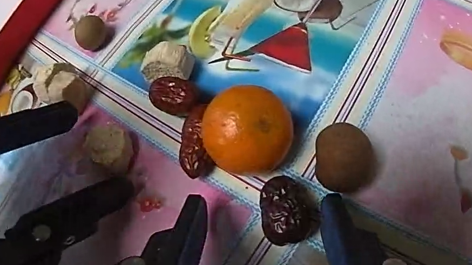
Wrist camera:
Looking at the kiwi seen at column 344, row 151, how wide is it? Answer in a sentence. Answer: The true width of the kiwi seen at column 344, row 151 is 2.1 cm.
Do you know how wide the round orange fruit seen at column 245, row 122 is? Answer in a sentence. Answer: The round orange fruit seen at column 245, row 122 has a width of 3.3 cm.
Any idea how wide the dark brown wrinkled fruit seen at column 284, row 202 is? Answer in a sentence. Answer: Edge to edge, the dark brown wrinkled fruit seen at column 284, row 202 spans 1.8 cm.
